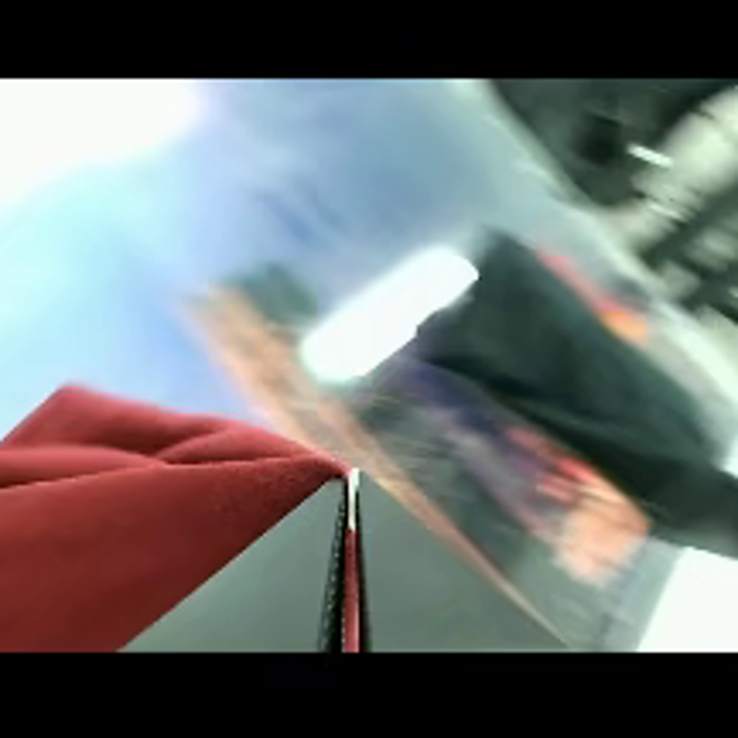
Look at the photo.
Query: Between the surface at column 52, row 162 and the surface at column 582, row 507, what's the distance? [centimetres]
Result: 58.9 centimetres.
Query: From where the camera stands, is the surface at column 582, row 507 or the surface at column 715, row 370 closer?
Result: The surface at column 582, row 507.
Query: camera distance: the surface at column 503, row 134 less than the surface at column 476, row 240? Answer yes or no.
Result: No.
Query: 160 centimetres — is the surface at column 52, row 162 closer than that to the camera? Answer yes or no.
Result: Yes.
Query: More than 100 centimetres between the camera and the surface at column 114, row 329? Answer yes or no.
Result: No.
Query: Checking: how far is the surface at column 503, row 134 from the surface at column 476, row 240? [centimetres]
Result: 23.8 centimetres.
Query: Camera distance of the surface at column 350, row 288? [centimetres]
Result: 79.5 centimetres.
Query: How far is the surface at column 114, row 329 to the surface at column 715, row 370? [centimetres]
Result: 80.6 centimetres.
